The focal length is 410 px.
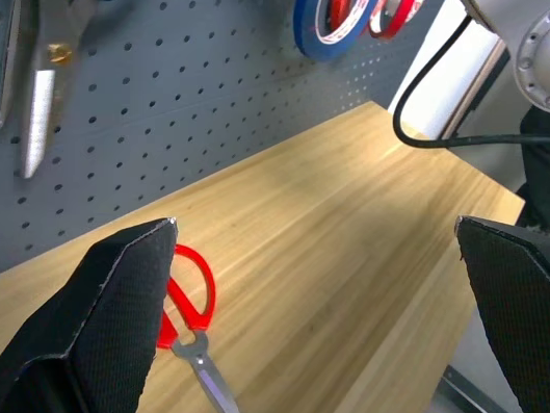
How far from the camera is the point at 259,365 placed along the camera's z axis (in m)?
0.299

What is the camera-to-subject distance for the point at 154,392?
0.872 ft

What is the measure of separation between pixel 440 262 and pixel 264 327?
0.214m

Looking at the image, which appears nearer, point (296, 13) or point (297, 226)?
point (296, 13)

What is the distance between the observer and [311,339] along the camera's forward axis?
12.81 inches

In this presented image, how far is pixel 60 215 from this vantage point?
313 mm

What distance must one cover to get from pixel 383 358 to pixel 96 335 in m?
0.306

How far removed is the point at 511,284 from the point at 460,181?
539 mm

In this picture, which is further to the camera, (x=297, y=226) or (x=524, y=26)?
(x=297, y=226)

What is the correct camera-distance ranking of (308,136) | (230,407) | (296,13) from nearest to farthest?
(230,407) → (296,13) → (308,136)

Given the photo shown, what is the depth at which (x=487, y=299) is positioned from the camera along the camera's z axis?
0.295ft

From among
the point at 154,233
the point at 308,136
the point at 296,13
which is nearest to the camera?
the point at 154,233

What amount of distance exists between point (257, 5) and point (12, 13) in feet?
0.640

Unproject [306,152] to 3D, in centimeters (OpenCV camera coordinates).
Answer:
(3.8, -6.6, 50.4)

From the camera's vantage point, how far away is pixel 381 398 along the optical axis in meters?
0.305

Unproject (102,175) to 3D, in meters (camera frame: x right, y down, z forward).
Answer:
(-0.137, -0.025, 0.324)

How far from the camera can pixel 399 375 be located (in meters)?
0.323

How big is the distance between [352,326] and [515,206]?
1.213 ft

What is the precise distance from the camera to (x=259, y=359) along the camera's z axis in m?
0.302

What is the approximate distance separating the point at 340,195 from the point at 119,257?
0.404m

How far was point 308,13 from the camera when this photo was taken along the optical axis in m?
0.328

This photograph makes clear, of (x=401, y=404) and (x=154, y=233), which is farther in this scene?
(x=401, y=404)

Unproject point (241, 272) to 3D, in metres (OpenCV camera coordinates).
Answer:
(-0.029, 0.056, 0.353)
